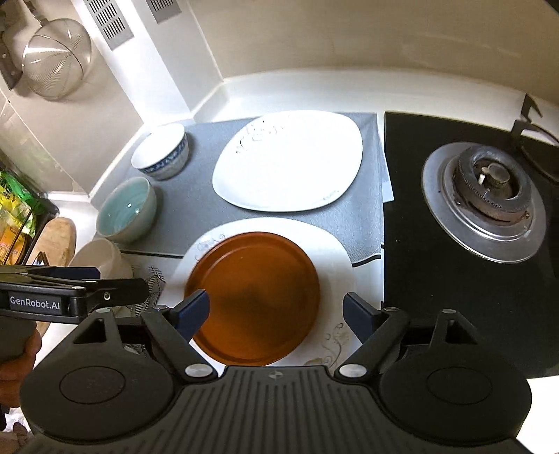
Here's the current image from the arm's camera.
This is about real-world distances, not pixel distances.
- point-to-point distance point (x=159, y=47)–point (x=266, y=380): 516 mm.
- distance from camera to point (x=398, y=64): 376 mm.
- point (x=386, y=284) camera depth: 244 mm.
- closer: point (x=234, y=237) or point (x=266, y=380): Point (x=266, y=380).
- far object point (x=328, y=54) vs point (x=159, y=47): Point (x=328, y=54).
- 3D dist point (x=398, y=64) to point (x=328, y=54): 135 mm.
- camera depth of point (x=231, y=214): 350 mm.
